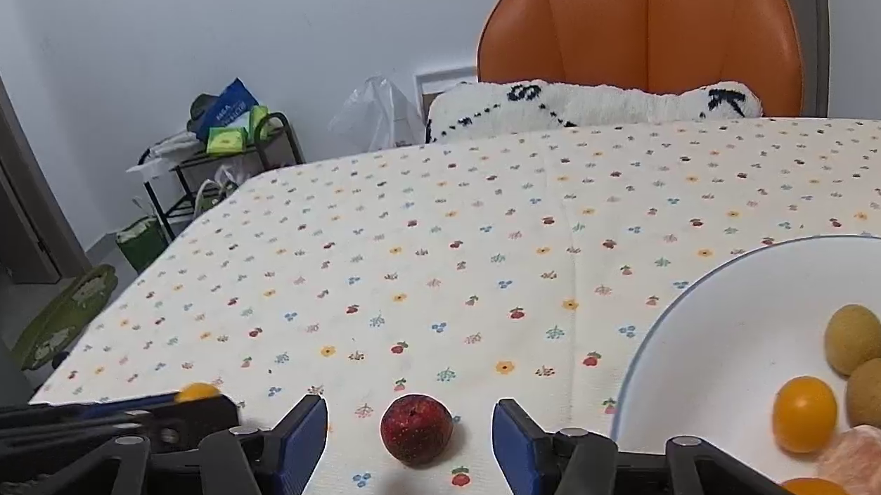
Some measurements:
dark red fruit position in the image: <416, 429>
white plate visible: Yes.
